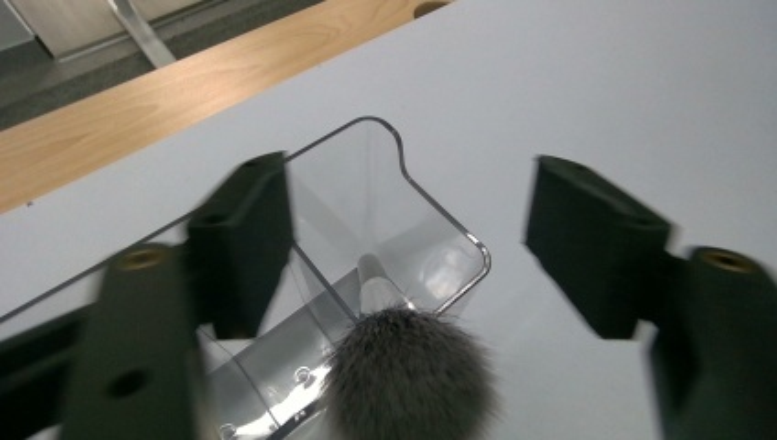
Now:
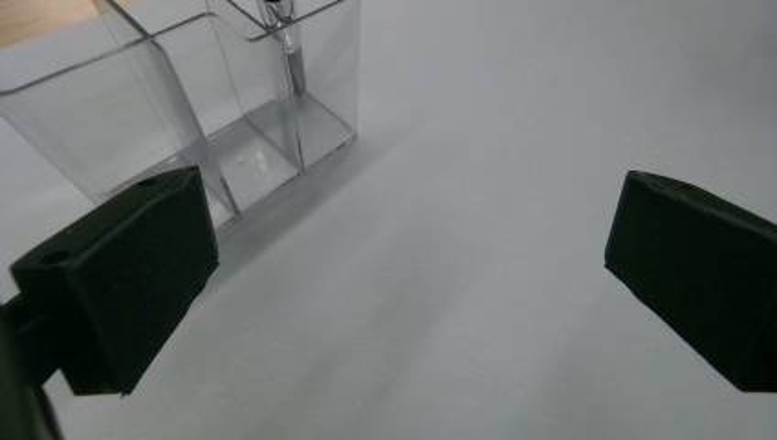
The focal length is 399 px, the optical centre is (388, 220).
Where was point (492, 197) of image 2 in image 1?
out of view
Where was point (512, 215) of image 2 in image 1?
out of view
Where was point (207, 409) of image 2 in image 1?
out of view
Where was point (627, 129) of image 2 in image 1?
out of view
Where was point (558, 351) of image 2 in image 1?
out of view
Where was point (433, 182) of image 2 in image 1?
[540, 417]
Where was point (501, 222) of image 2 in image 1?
out of view
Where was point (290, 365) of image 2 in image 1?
out of view
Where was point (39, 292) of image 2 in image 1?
on the gripper
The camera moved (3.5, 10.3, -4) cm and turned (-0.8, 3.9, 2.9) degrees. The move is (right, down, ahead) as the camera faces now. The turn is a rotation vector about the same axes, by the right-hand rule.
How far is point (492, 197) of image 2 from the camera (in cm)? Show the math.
In image 1: out of view, so can't triangulate
Depth by eye ≈ 21.7 cm
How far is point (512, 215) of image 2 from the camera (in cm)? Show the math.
In image 1: out of view, so can't triangulate
Depth by eye ≈ 21.2 cm
